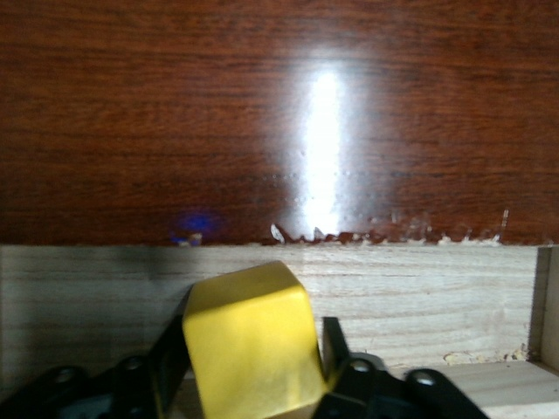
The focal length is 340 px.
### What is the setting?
An open wooden drawer or box

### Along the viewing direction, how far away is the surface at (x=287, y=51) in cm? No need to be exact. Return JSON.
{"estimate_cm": 9}

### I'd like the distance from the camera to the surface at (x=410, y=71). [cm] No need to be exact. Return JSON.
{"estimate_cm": 9}

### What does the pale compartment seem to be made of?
It seems to be made of light, unfinished wood.

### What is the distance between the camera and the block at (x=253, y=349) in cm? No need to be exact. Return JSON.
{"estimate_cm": 13}

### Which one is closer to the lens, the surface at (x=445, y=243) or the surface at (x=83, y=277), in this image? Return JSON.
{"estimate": "surface at (x=445, y=243)"}

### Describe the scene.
A black gripper holds a yellow block over or inside a pale wooden compartment. Above it is a glossy reddish-brown wood-grain surface with a chipped edge and a bright white reflection.

